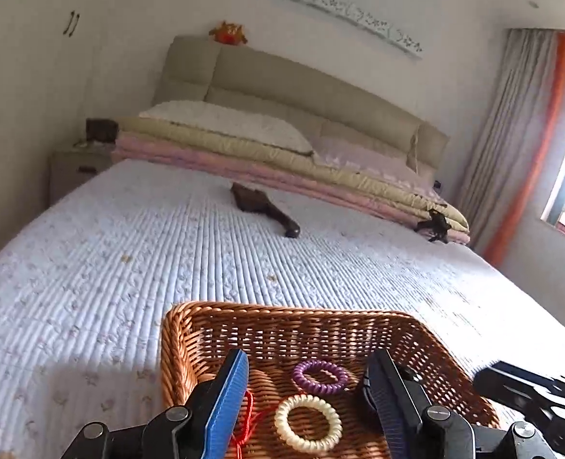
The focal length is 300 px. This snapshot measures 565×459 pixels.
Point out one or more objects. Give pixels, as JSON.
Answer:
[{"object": "cream coil band", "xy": [308, 423]}, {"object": "red cord bracelet", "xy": [247, 423]}, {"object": "wicker basket", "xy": [182, 333]}, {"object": "purple coil band", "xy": [320, 375]}]

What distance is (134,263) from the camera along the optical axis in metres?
0.382

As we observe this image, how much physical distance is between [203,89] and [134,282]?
1421mm

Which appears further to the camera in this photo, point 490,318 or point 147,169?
point 147,169

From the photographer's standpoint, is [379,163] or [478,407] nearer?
[478,407]

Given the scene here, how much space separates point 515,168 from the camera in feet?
5.485

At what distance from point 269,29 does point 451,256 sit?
161.2 cm

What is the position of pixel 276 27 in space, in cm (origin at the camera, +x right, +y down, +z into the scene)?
(-7.0, -125.3, 153.6)

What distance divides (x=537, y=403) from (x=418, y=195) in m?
1.349

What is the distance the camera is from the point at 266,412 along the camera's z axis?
208 millimetres

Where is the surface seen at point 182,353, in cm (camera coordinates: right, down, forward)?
(-7.5, 8.8, 19.7)

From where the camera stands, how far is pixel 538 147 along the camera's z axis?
4.898 feet

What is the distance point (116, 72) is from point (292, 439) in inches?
77.77

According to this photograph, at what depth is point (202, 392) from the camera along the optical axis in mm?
87

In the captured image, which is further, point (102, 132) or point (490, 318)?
point (102, 132)

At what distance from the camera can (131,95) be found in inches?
59.70

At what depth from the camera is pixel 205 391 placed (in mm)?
87

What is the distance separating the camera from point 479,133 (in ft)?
6.647
